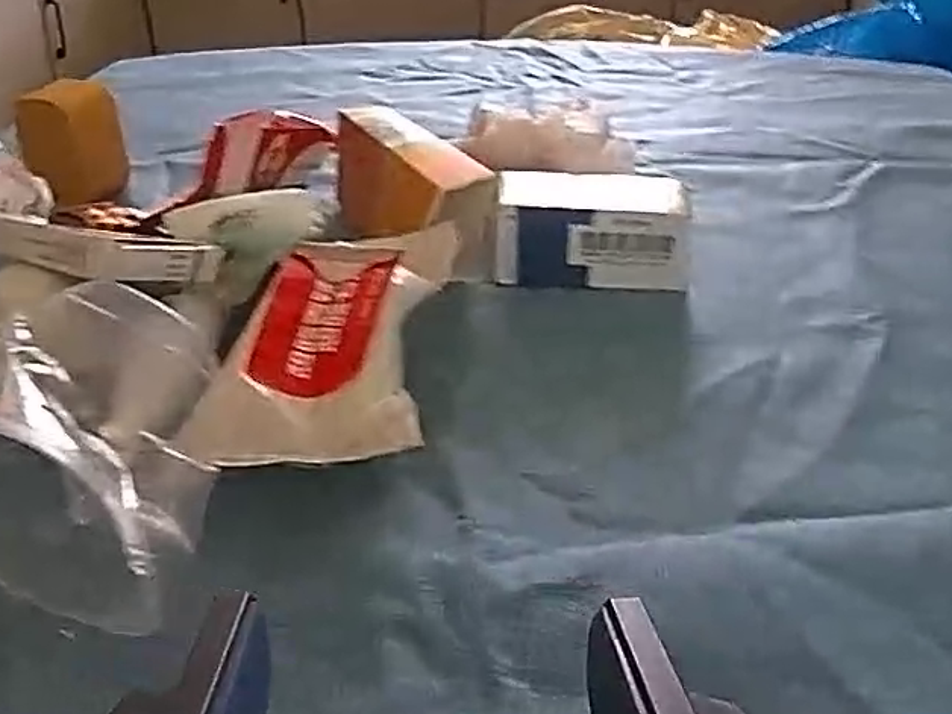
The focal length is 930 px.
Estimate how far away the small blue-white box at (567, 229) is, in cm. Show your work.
Actual size ≈ 7.5 cm
Edge pixels: (494, 228), (687, 233)
Size in the image = √((687 − 494)² + (233 − 228)²) = 193 px
Distance from the camera = focal length × actual size ÷ size in the image = 930 × 7.5 ÷ 193 = 36.1 cm
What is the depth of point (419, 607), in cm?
22.9
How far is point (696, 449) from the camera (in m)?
0.275
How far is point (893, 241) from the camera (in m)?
0.386
